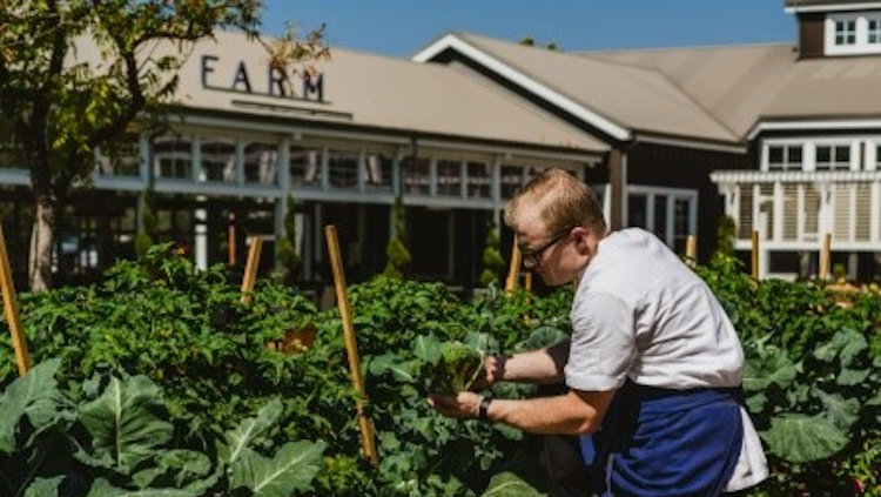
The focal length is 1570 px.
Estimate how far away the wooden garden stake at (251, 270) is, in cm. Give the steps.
Edge pixels: (257, 236), (245, 304)
Real size ~ 32.8 cm
Size in pixels = sqrt((257 - 245)**2 + (304 - 236)**2) = 69 px
Distance from the camera = focal length * real size / size in pixels = 1570 * 32.8 / 69 = 746.3 cm
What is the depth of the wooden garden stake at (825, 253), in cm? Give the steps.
Edge pixels: (825, 232), (824, 280)
Real size ~ 38.0 cm
Size in pixels = sqrt((825 - 824)**2 + (280 - 232)**2) = 48 px
Distance from the camera = focal length * real size / size in pixels = 1570 * 38.0 / 48 = 1242.9 cm
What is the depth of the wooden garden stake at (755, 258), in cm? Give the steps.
Edge pixels: (755, 229), (754, 280)
Real size ~ 35.8 cm
Size in pixels = sqrt((755 - 754)**2 + (280 - 229)**2) = 51 px
Distance from the camera = focal length * real size / size in pixels = 1570 * 35.8 / 51 = 1102.1 cm
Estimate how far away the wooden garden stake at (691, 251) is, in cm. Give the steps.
Edge pixels: (691, 234), (691, 267)
Real size ~ 22.9 cm
Size in pixels = 267 - 234 = 33 px
Distance from the camera = focal length * real size / size in pixels = 1570 * 22.9 / 33 = 1089.5 cm
